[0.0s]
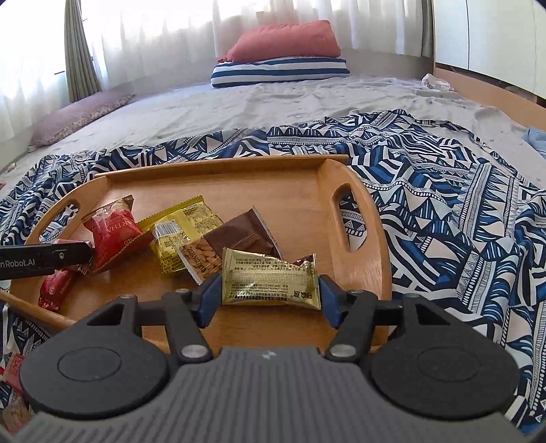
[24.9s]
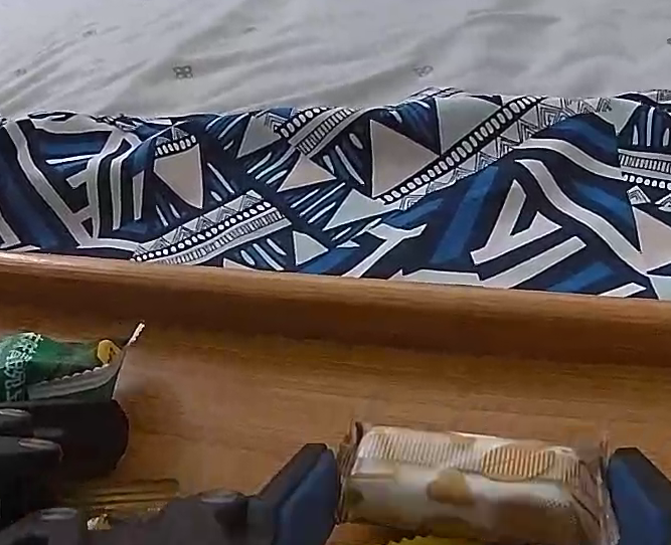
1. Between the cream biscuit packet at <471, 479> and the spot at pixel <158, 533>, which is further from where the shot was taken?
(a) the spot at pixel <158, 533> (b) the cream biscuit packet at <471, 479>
b
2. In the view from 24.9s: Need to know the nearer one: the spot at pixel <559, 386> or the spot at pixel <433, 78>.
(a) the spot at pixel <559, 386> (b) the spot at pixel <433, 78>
a
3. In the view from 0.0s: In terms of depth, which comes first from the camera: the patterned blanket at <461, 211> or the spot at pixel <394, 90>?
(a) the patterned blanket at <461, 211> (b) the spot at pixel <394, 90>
a
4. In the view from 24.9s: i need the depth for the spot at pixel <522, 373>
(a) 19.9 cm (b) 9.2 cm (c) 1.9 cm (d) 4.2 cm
a
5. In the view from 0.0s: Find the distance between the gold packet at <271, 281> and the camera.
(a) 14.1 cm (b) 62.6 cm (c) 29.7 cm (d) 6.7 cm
a
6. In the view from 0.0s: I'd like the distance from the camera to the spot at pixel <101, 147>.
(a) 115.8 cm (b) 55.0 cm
b
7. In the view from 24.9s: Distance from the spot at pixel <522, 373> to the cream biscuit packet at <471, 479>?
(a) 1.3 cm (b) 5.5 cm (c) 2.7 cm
b
